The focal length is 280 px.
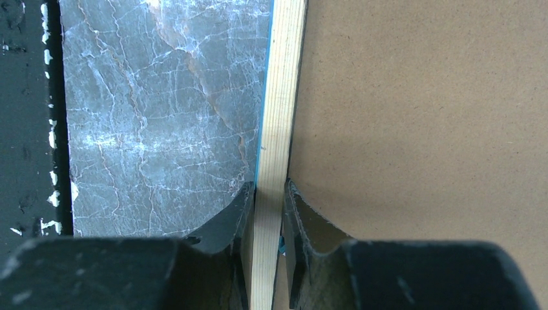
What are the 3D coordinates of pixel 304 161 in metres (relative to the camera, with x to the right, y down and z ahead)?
(0.017, 0.003, 0.150)

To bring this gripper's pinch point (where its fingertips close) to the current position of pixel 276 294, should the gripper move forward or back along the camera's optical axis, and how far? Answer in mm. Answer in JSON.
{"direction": "forward", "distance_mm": 20}

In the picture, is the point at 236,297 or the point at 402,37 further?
the point at 402,37

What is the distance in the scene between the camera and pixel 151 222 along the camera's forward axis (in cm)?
16.1

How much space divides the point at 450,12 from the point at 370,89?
0.176ft

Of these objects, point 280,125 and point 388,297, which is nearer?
point 388,297

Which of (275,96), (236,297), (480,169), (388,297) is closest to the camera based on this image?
(388,297)

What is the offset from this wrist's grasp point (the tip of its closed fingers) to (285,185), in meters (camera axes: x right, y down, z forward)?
(0.008, -0.002, -0.010)

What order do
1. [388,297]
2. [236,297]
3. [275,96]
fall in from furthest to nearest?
[275,96], [236,297], [388,297]

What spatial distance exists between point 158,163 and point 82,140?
40 mm

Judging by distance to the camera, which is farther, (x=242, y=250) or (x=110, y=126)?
(x=110, y=126)

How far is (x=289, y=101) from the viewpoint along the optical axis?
13.4 cm

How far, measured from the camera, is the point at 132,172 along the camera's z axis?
153 millimetres

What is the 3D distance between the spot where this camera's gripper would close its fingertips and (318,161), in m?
0.030

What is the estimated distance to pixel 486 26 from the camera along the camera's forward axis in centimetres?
14.0

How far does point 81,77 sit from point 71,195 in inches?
2.55

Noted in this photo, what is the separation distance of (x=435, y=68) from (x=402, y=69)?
1.7 centimetres

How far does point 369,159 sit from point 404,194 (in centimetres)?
3.1

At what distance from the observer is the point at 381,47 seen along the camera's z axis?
0.456ft

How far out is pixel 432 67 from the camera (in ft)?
0.468

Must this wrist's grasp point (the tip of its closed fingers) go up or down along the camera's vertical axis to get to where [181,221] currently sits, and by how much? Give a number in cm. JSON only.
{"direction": "down", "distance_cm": 2.2}

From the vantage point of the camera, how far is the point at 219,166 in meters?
0.156

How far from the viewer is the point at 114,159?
0.150 m

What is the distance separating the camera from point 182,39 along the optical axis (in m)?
0.140

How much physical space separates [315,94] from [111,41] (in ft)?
0.345

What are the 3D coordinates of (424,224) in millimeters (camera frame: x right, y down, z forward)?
(90, 41, 165)

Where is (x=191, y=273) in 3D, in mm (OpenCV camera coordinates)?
(-11, 16, 39)
